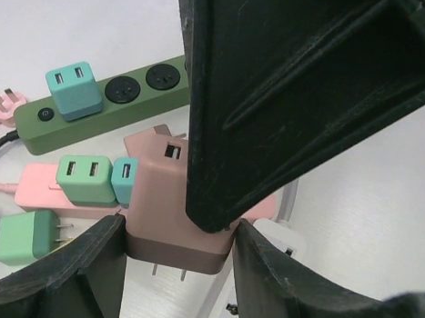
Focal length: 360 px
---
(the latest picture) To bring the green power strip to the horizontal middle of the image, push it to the right.
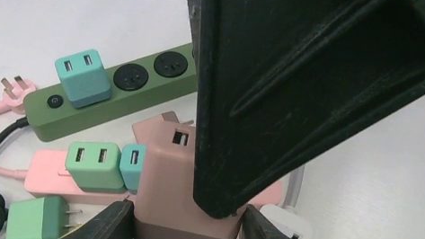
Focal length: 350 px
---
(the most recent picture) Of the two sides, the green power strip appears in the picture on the left.
